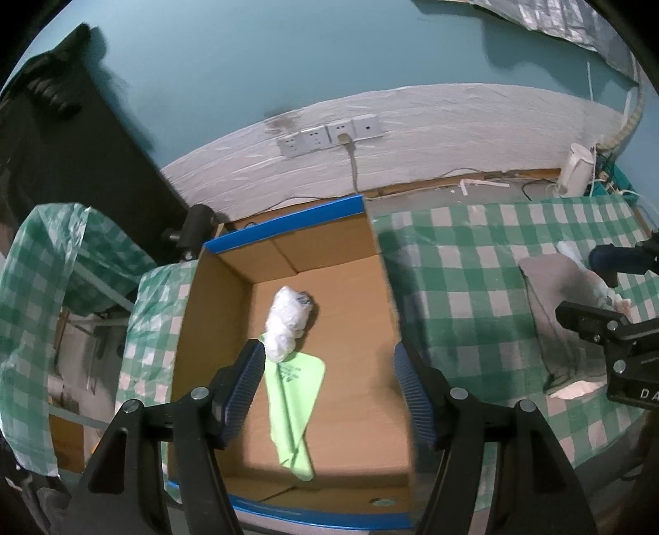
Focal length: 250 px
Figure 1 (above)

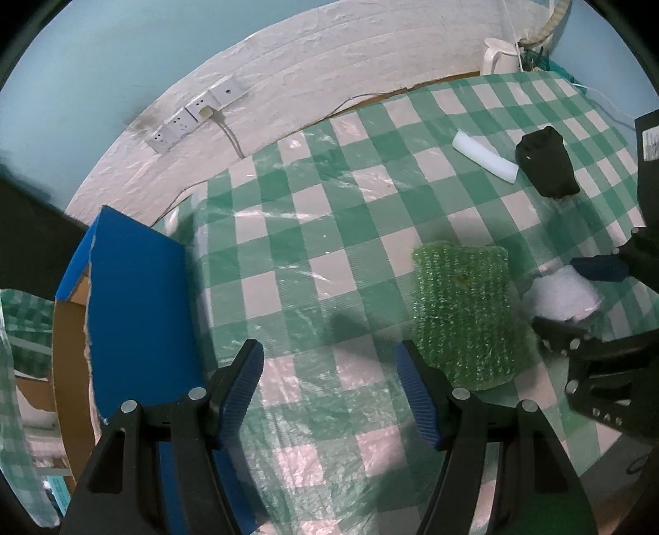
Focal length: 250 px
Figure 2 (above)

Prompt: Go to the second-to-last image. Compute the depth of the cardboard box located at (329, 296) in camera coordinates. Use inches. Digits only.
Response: 13.3

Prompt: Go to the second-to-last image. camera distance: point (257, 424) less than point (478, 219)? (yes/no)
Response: yes

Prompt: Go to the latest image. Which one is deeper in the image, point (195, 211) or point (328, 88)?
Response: point (328, 88)

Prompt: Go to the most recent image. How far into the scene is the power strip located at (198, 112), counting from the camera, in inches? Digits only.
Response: 21.6

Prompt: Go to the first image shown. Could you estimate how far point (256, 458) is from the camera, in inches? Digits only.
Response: 9.5

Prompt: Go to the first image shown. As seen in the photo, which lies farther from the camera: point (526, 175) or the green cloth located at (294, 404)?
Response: point (526, 175)

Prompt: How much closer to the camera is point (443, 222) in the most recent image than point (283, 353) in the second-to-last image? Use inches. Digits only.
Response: 3.8

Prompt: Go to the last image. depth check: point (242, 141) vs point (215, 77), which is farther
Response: point (242, 141)

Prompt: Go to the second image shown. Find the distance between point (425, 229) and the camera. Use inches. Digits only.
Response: 7.4

